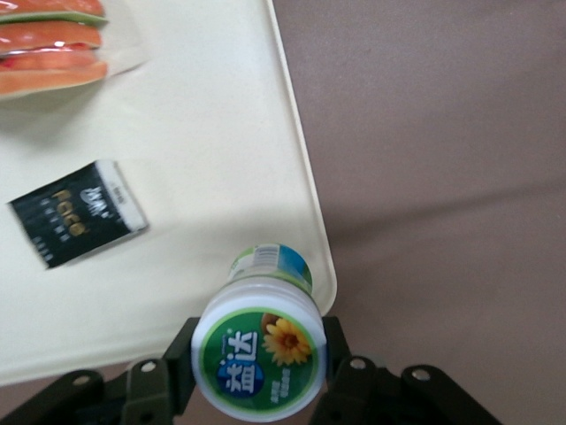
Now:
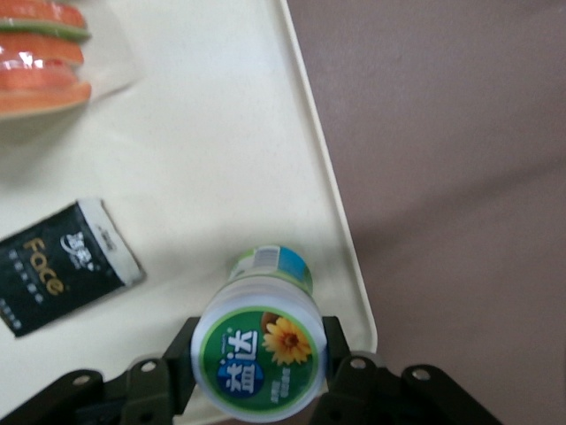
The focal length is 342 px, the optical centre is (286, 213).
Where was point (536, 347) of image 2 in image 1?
[473, 305]
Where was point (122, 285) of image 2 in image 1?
[129, 232]
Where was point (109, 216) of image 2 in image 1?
[120, 175]
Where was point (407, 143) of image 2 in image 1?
[372, 125]
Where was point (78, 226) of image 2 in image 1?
[95, 182]
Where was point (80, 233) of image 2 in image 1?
[97, 188]
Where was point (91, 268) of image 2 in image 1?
[104, 216]
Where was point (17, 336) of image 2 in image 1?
[48, 268]
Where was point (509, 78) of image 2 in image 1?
[464, 71]
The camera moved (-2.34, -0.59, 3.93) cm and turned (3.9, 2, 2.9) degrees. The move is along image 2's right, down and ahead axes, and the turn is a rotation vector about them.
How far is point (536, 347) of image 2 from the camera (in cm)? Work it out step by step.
In image 1: (473, 305)
Lens distortion: small
With the camera's turn undone = (473, 305) rotated by (-3.9, -2, -2.9) degrees = (466, 319)
Disparity in x = 466 - 536 = -70 px
Pixels from centre = 466 - 286 = 180 px
Depth = (focal length * move right - pixels from centre * move ahead) / disparity = (342 * (-2.34) - 180 * 3.93) / (-70) = (-800.28 - 707.4) / (-70) = -1507.68 / (-70) = 21.5 cm
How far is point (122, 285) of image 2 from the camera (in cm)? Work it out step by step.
In image 1: (129, 232)
Lens distortion: small
With the camera's turn undone = (129, 232) rotated by (-3.9, -2, -2.9) degrees = (115, 264)
Disparity in y = 264 - 285 = -21 px
Pixels from centre = 264 - 213 = 51 px
Depth = (focal length * move down - pixels from centre * move ahead) / disparity = (342 * (-0.59) - 51 * 3.93) / (-21) = (-201.78 - 200.43) / (-21) = -402.21 / (-21) = 19.2 cm
